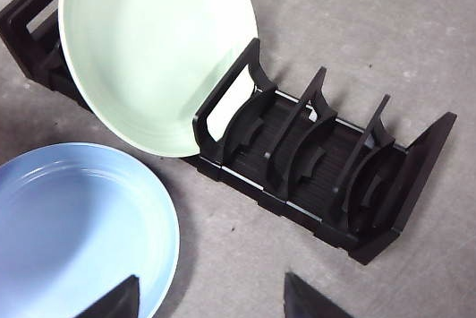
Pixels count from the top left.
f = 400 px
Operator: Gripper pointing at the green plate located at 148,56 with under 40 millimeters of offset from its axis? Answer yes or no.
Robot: no
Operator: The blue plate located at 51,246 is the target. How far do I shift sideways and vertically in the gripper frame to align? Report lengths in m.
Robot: 0.140 meters left; 0.104 meters down
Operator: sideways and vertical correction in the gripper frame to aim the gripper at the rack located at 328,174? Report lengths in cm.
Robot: 11.2 centimeters right; 5.1 centimeters down
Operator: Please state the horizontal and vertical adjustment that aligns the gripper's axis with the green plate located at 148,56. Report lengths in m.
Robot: 0.054 meters left; 0.053 meters up
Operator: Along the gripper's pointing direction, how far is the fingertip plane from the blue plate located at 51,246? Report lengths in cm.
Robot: roughly 21.3 centimeters
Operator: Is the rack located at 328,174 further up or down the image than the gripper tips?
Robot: up
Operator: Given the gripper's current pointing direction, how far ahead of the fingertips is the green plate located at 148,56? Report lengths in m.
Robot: roughly 0.274 meters
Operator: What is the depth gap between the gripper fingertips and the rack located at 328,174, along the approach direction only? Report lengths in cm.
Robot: roughly 25.6 centimeters
